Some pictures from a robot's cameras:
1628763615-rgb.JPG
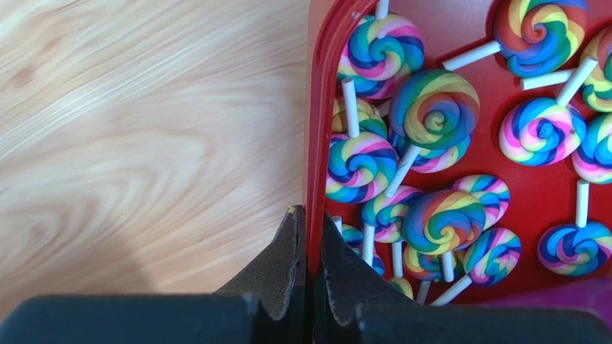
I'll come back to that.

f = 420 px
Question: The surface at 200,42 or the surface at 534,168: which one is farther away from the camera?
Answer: the surface at 200,42

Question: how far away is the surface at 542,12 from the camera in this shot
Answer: 11.8cm

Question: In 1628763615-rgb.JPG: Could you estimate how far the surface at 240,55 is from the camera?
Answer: 18.2cm

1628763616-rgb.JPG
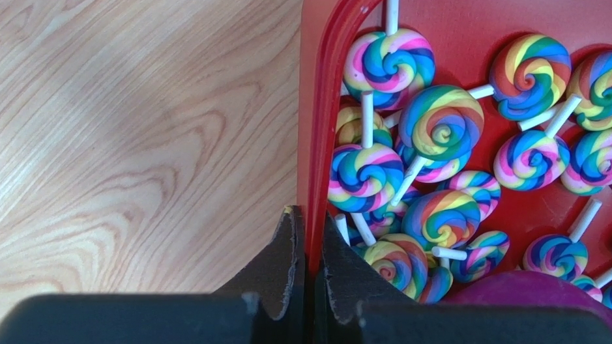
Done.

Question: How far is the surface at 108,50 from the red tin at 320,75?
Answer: 9.9cm

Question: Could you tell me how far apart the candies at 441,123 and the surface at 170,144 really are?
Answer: 10.1cm

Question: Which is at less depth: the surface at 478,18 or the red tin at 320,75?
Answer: the red tin at 320,75

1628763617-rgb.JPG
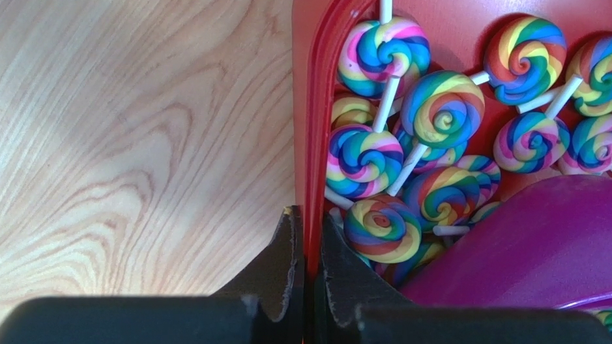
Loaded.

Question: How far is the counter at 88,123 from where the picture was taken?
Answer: 13.5cm

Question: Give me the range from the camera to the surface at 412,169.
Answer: 13.9cm

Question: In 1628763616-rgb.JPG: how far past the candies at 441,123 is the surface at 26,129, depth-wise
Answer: 3.2cm

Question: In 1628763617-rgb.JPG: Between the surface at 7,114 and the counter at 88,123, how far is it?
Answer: 2.3cm

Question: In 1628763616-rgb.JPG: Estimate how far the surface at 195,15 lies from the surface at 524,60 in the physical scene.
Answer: 11.1cm

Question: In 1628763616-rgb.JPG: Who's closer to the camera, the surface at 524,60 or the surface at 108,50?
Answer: the surface at 524,60

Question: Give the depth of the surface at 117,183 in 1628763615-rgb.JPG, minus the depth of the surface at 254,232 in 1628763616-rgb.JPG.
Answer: 2.7cm

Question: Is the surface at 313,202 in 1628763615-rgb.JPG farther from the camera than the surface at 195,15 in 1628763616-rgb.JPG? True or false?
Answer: false

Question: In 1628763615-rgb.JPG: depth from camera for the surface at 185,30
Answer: 18.2cm

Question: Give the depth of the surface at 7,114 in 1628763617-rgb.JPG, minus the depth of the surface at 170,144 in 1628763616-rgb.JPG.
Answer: -3.5cm

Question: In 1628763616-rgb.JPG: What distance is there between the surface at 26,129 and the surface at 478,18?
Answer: 16.3cm

